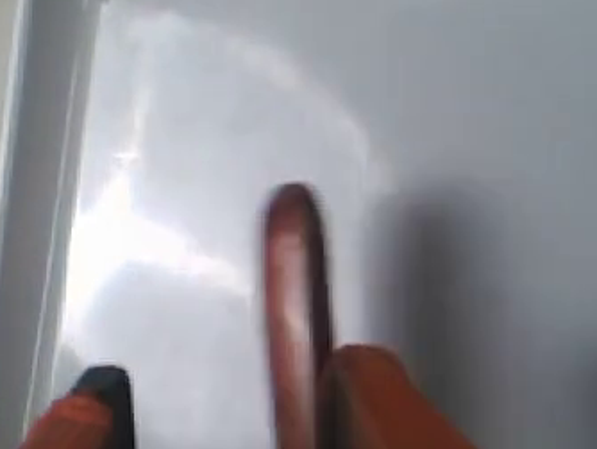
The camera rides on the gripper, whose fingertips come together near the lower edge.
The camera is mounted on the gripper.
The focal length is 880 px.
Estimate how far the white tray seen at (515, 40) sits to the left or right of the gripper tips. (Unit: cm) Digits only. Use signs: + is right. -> +5
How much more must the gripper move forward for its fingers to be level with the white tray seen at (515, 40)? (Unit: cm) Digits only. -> 4
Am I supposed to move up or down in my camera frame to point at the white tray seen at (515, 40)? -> up
